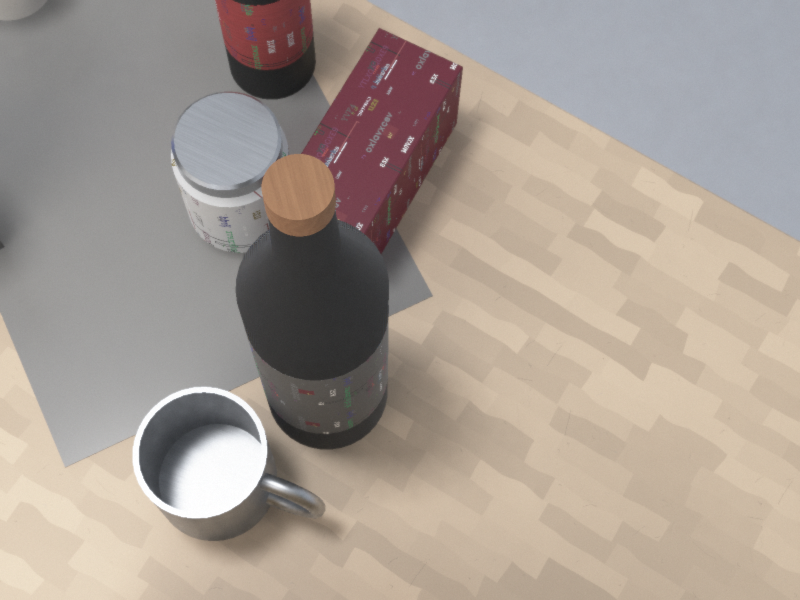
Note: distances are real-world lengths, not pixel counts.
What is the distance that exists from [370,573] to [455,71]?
0.313m

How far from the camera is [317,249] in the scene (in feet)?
1.827

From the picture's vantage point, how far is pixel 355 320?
0.615m

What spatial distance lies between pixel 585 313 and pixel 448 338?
0.297ft

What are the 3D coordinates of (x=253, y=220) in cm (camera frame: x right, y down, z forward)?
(-9.0, -4.9, 79.3)

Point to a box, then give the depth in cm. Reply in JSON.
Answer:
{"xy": [386, 132], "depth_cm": 78.8}

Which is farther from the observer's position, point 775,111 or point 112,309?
point 775,111

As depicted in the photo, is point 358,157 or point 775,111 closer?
point 358,157

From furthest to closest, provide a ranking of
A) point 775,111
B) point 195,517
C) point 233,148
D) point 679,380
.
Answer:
point 775,111 → point 679,380 → point 233,148 → point 195,517

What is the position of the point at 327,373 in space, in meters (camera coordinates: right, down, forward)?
(-0.037, 0.037, 0.648)

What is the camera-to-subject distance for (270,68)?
0.843m

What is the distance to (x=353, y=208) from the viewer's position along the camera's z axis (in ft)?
2.526

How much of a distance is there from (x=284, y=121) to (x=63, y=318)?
198 mm

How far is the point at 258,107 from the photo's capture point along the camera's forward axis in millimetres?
770

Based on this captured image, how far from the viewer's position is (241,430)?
0.798 meters

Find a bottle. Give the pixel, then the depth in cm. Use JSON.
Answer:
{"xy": [315, 310], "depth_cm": 59.9}

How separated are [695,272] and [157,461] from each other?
0.365 meters

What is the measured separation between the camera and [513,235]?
850 millimetres

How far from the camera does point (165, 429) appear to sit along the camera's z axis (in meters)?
0.762
